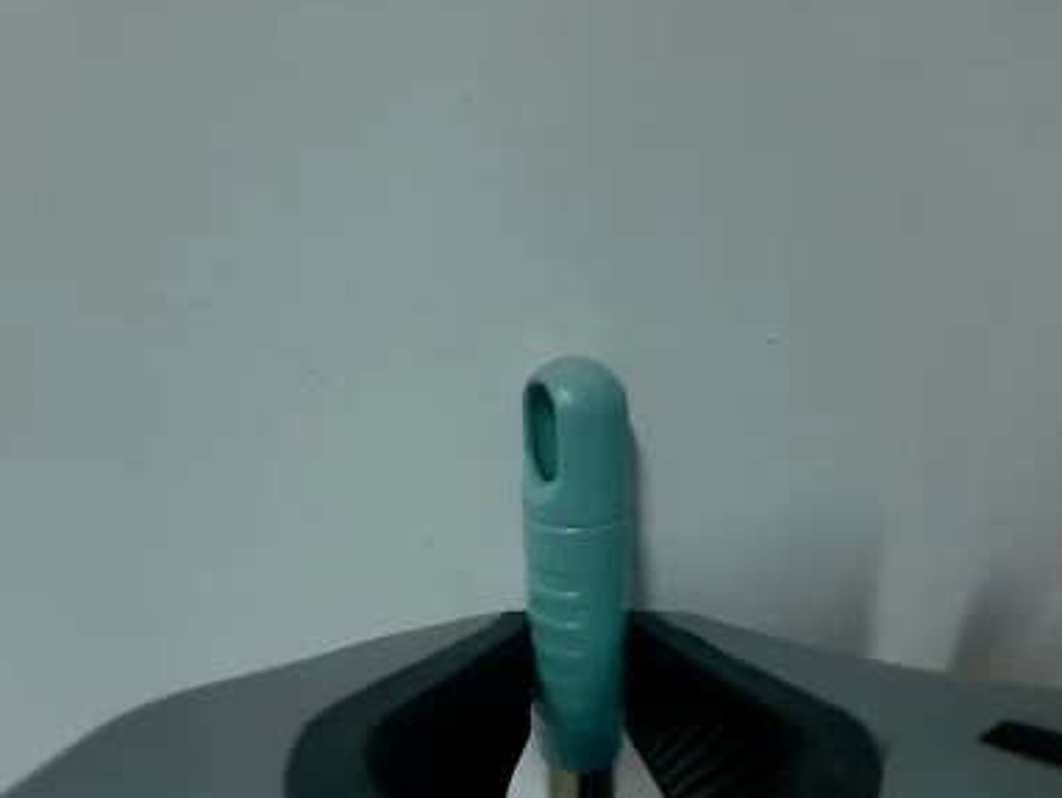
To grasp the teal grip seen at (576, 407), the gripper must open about 2 centimetres.
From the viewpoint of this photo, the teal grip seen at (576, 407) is 8 centimetres away.
